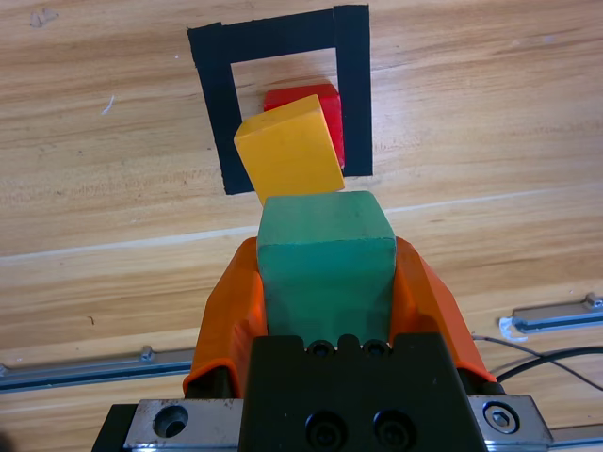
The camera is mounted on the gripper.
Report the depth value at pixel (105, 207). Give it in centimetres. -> About 26.0 centimetres
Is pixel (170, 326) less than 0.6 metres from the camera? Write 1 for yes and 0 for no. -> 1
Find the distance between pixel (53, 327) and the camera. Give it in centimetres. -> About 31.2 centimetres
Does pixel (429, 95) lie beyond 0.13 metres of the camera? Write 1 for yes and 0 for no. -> 1
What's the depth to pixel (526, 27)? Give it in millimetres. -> About 213 millimetres
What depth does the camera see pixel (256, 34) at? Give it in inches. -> About 8.3 inches
